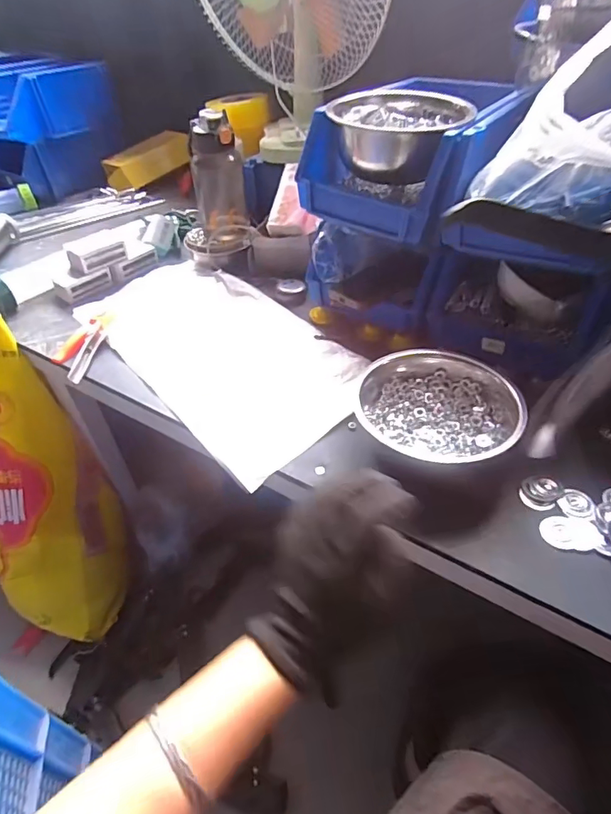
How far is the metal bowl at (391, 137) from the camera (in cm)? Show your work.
Opposite edges: (324, 106), (475, 117)
Physical size ≈ 20.5 cm
Size in pixels = √((475 − 324)² + (117 − 106)²) = 151 px
Focal length ≈ 460 px
Depth = focal length × physical size / size in pixels = 460 × 20.5 / 151 = 62.5 cm
